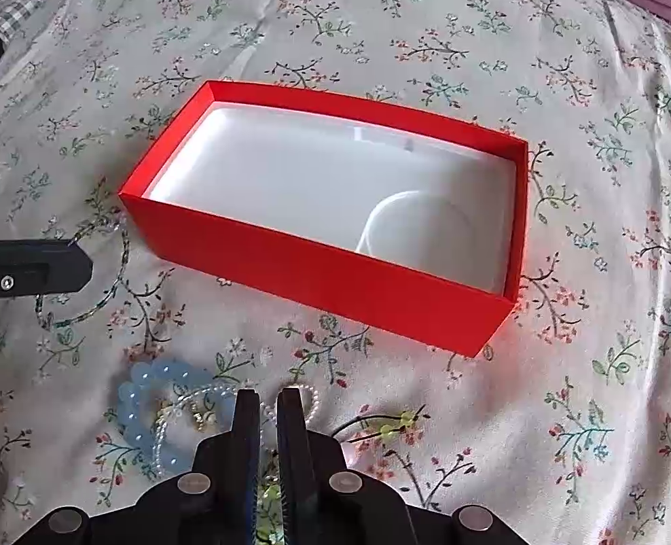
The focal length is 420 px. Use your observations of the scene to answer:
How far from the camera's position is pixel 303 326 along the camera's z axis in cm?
19.6

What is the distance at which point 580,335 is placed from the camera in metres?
0.190

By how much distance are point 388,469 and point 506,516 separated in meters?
0.059

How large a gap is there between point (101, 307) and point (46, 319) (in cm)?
3.9

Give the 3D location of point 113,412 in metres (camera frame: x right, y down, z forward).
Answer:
(-0.108, 0.069, 0.177)

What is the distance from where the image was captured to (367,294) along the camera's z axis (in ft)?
0.568

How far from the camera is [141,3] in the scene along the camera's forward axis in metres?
0.374

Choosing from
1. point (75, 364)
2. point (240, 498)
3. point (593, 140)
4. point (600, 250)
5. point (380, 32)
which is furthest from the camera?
point (380, 32)

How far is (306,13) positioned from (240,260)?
26.2 cm

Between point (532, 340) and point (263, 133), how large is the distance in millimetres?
175

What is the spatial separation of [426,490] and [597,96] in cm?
31.1

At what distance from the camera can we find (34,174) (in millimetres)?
262

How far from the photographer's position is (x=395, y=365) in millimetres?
184

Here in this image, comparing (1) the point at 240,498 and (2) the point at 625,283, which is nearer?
(1) the point at 240,498

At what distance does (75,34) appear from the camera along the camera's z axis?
0.399 m

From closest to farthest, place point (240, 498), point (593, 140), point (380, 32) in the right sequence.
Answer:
point (240, 498) → point (593, 140) → point (380, 32)

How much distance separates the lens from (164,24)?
35.2 cm

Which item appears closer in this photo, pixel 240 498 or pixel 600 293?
pixel 240 498

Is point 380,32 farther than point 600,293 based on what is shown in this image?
Yes

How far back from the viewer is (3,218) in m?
0.241

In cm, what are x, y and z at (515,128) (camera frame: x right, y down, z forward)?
(12.3, -9.6, 25.2)

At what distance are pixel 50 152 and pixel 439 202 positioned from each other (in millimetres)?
295

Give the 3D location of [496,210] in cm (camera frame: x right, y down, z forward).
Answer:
(7.6, -2.9, 18.4)
